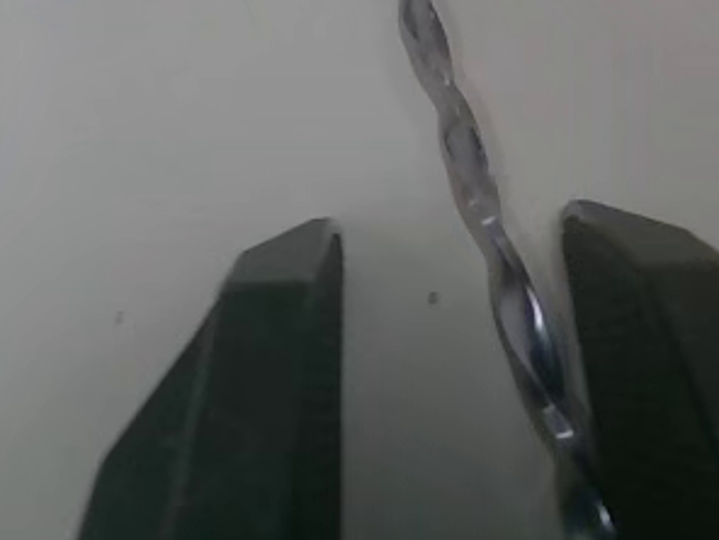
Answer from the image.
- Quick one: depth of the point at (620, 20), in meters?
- about 0.120 meters
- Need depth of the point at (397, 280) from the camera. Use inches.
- about 4.0 inches
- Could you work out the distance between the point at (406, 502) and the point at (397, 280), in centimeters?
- about 2.3 centimeters
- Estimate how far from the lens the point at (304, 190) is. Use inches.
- about 4.3 inches
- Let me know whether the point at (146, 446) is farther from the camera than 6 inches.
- no
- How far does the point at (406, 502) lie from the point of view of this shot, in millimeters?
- about 91 millimeters
